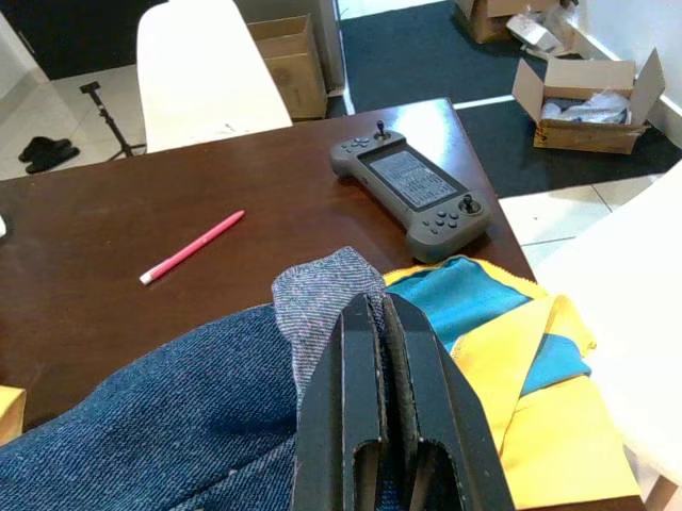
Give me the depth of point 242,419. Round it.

around 0.12 m

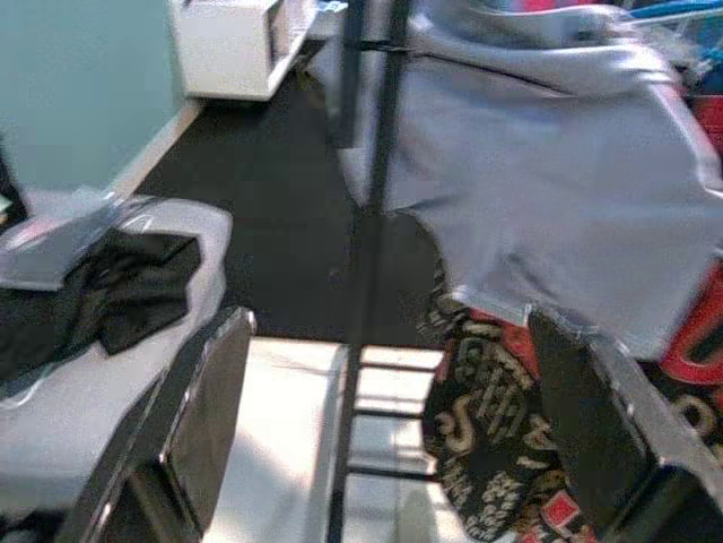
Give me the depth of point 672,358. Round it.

around 0.36 m

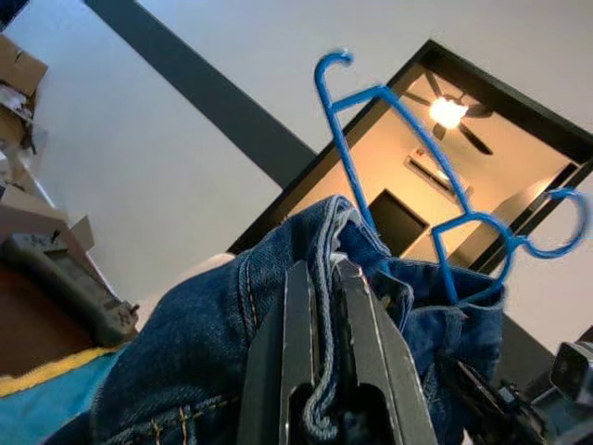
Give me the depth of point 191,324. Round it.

around 0.11 m

